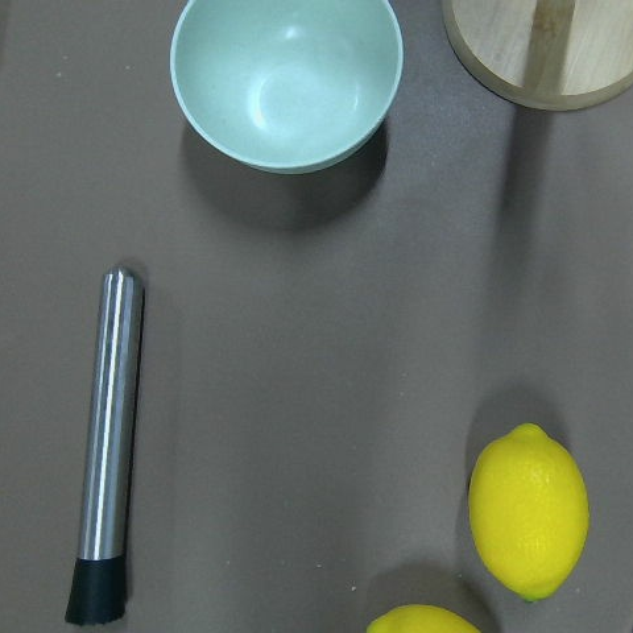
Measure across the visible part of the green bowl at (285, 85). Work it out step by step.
Actual size ≈ 12.8 cm
Edges: (173, 86), (397, 86)
Apparent size = 397 − 173 = 224 px
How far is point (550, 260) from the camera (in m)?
0.388
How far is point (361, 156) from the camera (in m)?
0.399
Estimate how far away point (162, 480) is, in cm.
37.5
